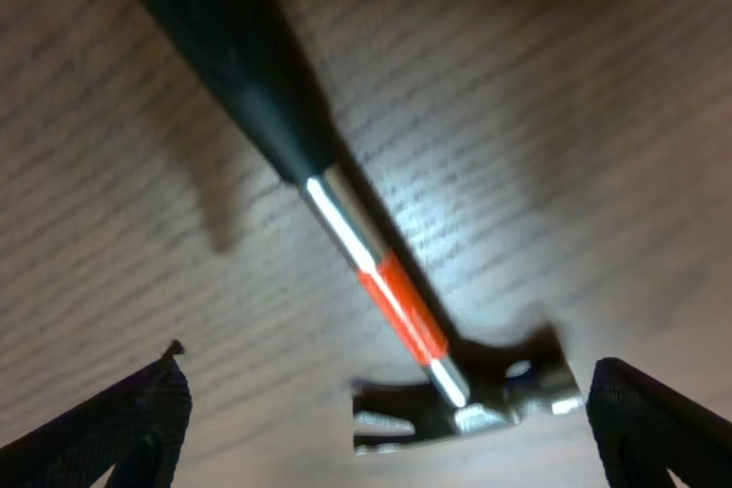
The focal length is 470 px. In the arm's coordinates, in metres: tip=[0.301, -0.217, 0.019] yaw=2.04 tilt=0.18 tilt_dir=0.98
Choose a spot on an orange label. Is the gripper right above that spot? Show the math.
Orange label: at (391, 289)
Spot straight below the gripper: (376, 317)
Gap right in the picture ~ 0.004 m
Gap up in the picture ~ 0.009 m
Picture right, in the arm's axes = (cos(yaw), sin(yaw)) = (cos(2.04), sin(2.04)) = (-0.452, 0.892)
Picture up, in the arm's axes = (-sin(yaw), cos(yaw)) = (-0.892, -0.452)
Move = gap right * picture right + gap up * picture up = 0.004 * (-0.452, 0.892) + 0.009 * (-0.892, -0.452) = (-0.010, 0.000) m
Target = tip + move = (0.301, -0.217) + (-0.010, 0.000) = (0.291, -0.217) m
Length of the move = sqrt((-0.010)**2 + 0.000**2) = 0.010 m
Lined up (within 0.02 m)? 0.010 < 0.02, so yes
